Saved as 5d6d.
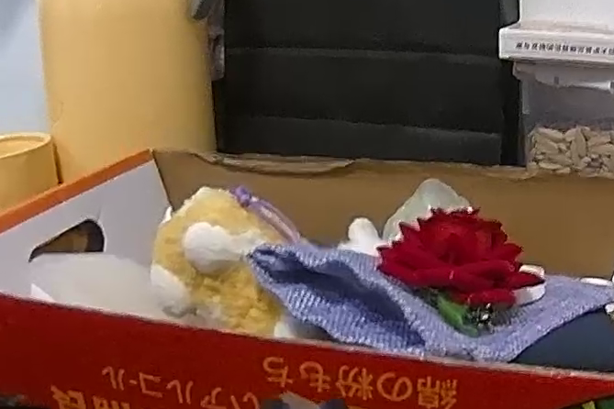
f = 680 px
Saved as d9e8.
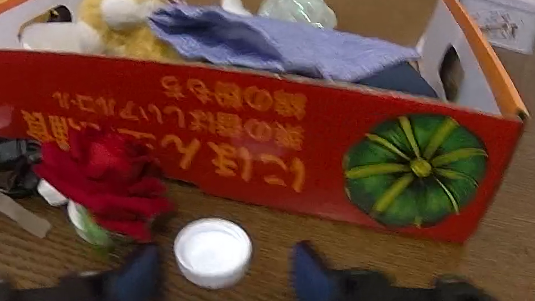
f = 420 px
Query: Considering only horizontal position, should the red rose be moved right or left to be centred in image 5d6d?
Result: left
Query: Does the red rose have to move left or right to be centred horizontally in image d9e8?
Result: right
